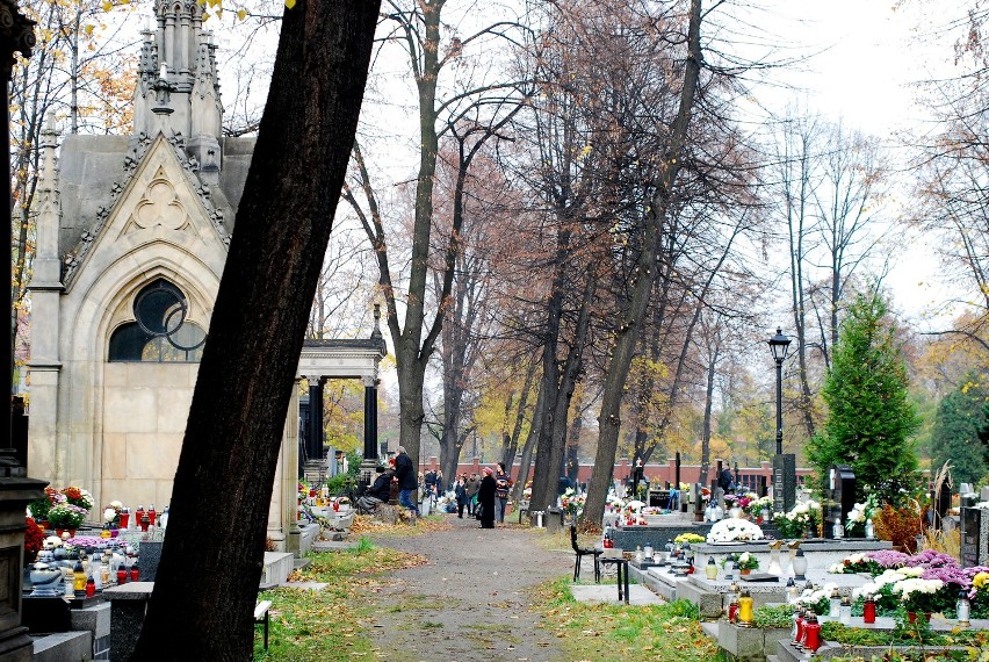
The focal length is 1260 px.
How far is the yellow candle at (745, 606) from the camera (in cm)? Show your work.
Endpoints: (746, 590), (746, 626)
Real size: about 30.3 cm
Size in pixels = 626 - 590 = 36 px
Depth = focal length * real size / size in pixels = 1260 * 30.3 / 36 = 1060.5 cm
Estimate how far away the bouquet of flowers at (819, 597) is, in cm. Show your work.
Endpoints: (795, 601), (832, 601)
Real size: about 31.5 cm
Size in pixels = 832 - 795 = 37 px
Depth = focal length * real size / size in pixels = 1260 * 31.5 / 37 = 1072.7 cm
